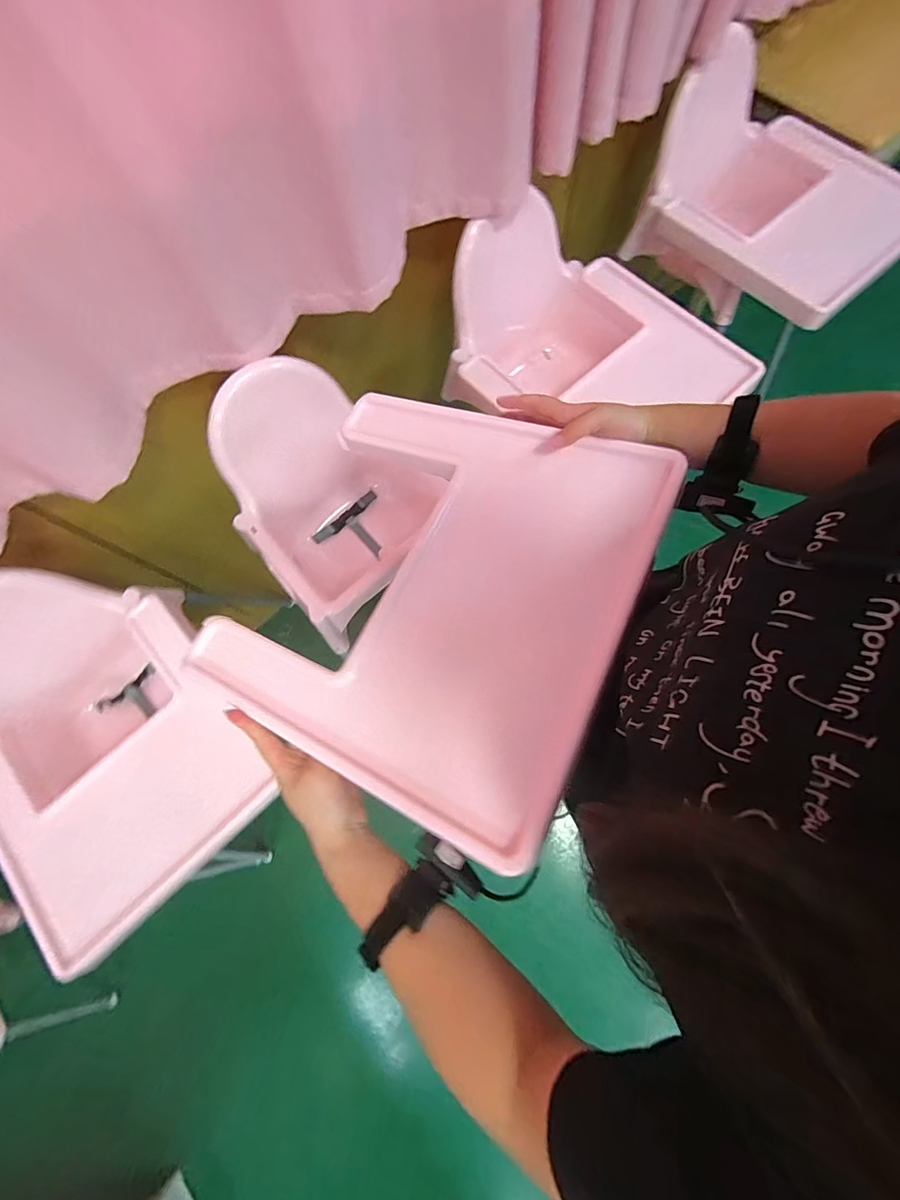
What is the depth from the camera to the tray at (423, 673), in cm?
46.5
